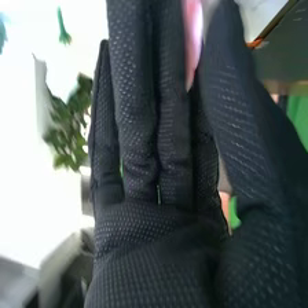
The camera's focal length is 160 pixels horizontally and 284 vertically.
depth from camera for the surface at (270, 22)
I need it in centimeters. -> 10cm
